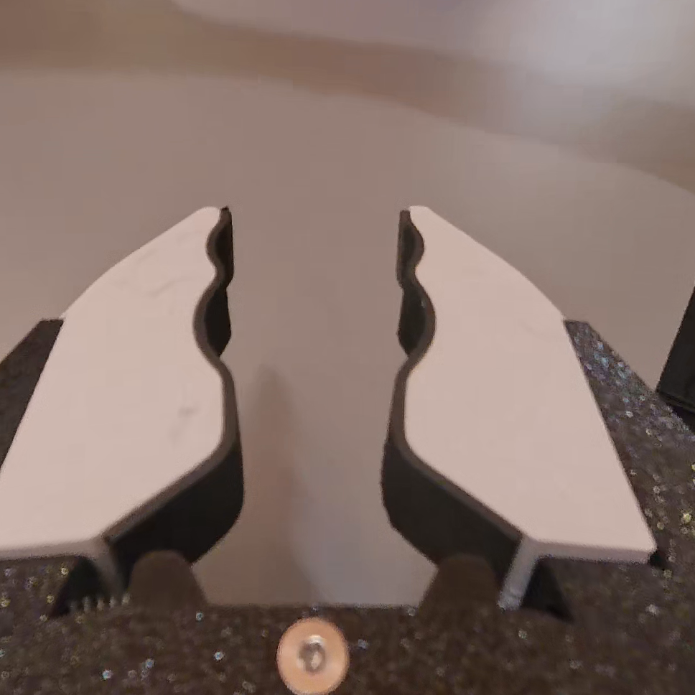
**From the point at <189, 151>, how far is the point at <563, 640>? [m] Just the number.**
0.235

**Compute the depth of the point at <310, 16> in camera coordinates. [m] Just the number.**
0.317

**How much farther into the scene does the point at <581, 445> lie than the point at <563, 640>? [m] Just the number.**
0.021

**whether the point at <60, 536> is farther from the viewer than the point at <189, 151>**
No

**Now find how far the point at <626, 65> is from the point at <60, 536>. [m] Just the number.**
0.409

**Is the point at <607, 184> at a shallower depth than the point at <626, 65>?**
Yes

